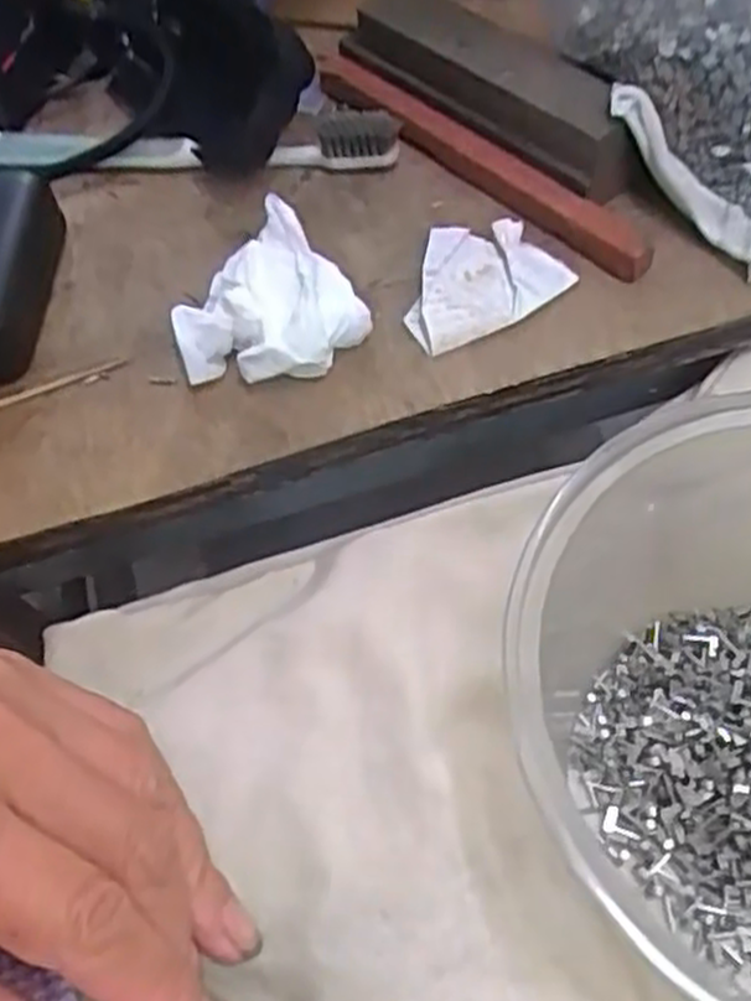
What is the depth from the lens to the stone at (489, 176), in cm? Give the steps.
Edge pixels: (322, 57), (649, 267)
Actual size across the view ≈ 13.2 cm
Apparent size = √((649 − 322)² + (267 − 57)²) = 389 px
Focal length ≈ 960 px
Depth = focal length × actual size / apparent size = 960 × 13.2 / 389 = 32.6 cm
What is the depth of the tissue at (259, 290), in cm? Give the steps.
Edge pixels: (190, 385), (330, 260)
Actual size across the view ≈ 5.5 cm
Apparent size = √((330 − 190)² + (385 − 260)²) = 188 px
Depth = focal length × actual size / apparent size = 960 × 5.5 / 188 = 28.1 cm
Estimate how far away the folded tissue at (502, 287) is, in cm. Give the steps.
Edge pixels: (410, 333), (567, 265)
Actual size across the view ≈ 5.3 cm
Apparent size = √((567 − 410)² + (333 − 265)²) = 171 px
Depth = focal length × actual size / apparent size = 960 × 5.3 / 171 = 29.8 cm
